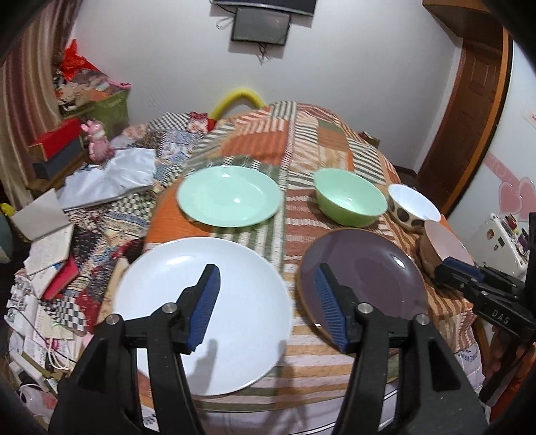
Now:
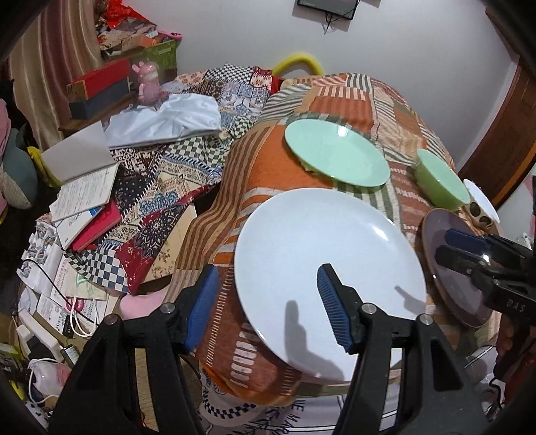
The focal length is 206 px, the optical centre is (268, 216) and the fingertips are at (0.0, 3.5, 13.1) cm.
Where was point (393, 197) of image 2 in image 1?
[279, 230]
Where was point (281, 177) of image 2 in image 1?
[165, 231]
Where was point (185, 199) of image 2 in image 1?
[116, 253]
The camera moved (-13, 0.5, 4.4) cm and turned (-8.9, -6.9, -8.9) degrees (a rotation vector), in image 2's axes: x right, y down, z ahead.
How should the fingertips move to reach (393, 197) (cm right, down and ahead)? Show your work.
Match in image 1: (279, 230)
Lens distortion: too large to triangulate
Estimated depth ~ 26.2 cm
Right of the camera ~ 18.4 cm
Down from the camera ~ -2.7 cm
Offset = (right, down, depth) - fingertips = (18.4, -2.7, 26.2) - (0.0, 3.5, 13.1) = (18.4, -6.2, 13.1) cm
Would closing now pinch that exact spot? no
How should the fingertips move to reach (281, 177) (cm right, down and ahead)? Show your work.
Match in image 1: (165, 231)
Lens distortion: too large to triangulate
Estimated depth ~ 25.0 cm
Right of the camera = (x - centre x) * depth / focal length = (281 - 268) * 25.0 / 206 = 1.6 cm
Down from the camera = (y - centre y) * depth / focal length = (177 - 216) * 25.0 / 206 = -4.7 cm
Offset = (right, down, depth) - fingertips = (1.6, -4.7, 25.0) - (0.0, 3.5, 13.1) = (1.6, -8.2, 11.9) cm
Would closing now pinch that exact spot? no
